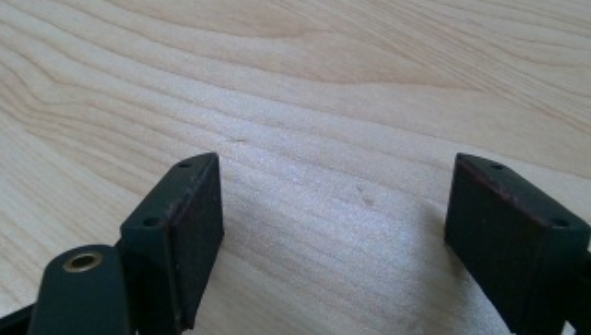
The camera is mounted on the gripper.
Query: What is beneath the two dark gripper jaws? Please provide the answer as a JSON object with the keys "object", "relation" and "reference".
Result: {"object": "wood-grained surface", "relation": "beneath", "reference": "two dark gripper jaws"}
Query: Not the pixel distance, the real one: how far is point column 545, row 271 from point column 569, row 216 in mm?
Result: About 10 mm
Query: I'm wondering how far the desk near column 328, row 59 is from point column 120, row 15. Answer in mm.
Result: About 81 mm
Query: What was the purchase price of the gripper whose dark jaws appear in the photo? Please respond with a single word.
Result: Unknown
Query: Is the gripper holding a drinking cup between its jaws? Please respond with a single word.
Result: No
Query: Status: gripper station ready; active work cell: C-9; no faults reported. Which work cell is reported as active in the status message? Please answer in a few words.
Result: Work cell C-9
